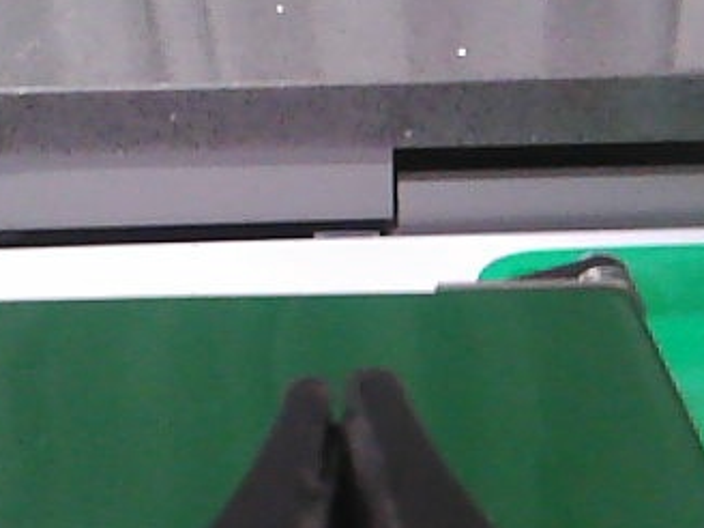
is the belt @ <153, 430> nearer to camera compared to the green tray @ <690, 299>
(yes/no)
Yes
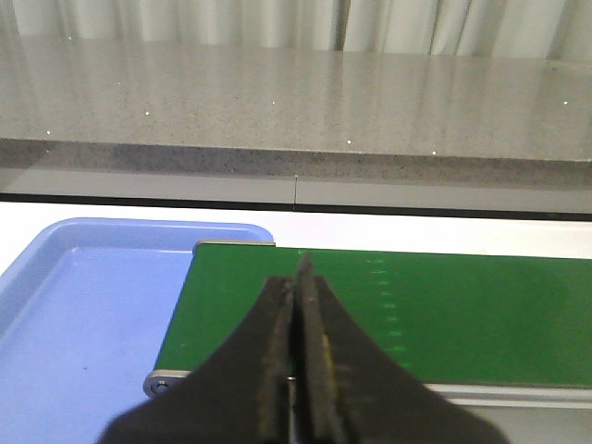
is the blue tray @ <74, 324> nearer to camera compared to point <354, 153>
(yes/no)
Yes
